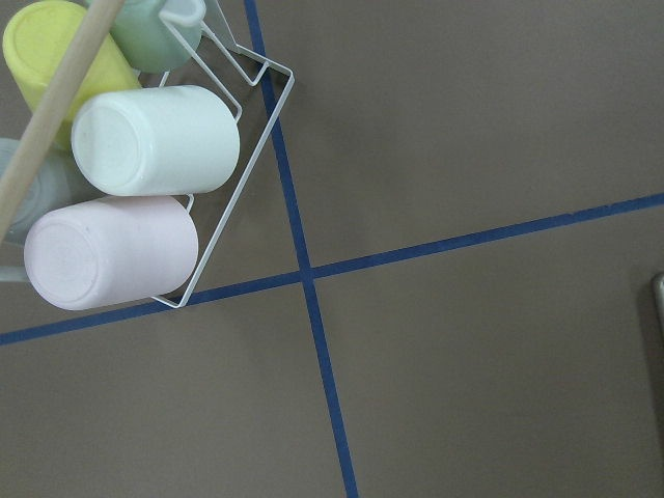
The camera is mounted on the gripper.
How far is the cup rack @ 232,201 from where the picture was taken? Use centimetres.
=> Close to 42.1 centimetres.
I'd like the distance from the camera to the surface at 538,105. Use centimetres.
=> Estimated at 42.1 centimetres.
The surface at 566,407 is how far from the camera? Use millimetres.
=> About 409 millimetres.
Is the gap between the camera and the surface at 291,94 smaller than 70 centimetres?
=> yes
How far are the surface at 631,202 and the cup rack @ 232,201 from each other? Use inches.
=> That's roughly 13.6 inches.
